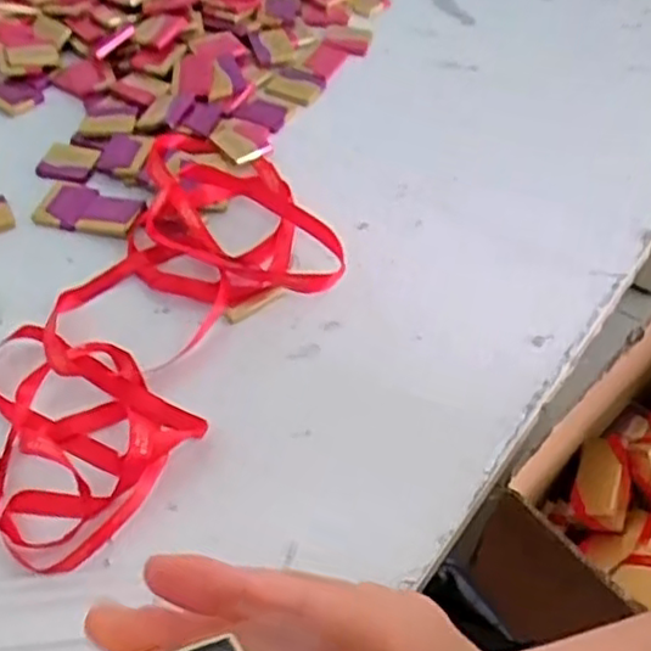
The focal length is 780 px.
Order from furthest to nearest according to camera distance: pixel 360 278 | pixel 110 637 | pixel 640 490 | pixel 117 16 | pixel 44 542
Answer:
pixel 640 490
pixel 117 16
pixel 360 278
pixel 44 542
pixel 110 637

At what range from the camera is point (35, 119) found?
0.602 metres

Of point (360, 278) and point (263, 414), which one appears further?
point (360, 278)

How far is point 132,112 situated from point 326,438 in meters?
0.318

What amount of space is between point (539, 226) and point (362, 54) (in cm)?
28.7

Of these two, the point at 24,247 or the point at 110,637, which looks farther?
the point at 24,247

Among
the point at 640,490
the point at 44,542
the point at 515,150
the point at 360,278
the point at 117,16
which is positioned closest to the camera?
the point at 44,542

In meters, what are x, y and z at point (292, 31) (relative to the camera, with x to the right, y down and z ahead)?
(-0.028, -0.250, 0.675)

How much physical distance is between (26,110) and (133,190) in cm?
13.8

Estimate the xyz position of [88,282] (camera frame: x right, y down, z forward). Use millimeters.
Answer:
(-150, -27, 492)

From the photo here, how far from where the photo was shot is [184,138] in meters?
0.573

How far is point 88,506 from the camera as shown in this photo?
38.9 centimetres

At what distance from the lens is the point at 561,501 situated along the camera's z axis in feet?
3.361

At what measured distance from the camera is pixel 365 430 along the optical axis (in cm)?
42.6

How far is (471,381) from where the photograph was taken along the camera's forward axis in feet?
1.475

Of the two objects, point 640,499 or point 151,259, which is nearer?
point 151,259

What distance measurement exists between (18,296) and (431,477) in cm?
28.0

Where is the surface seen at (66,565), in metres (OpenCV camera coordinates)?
(-0.124, 0.115, 0.367)

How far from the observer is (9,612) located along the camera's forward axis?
13.80 inches

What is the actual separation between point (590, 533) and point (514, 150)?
46.7 centimetres

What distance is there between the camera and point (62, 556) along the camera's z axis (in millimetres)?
370

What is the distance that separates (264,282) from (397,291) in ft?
0.268

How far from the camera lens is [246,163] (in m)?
0.551
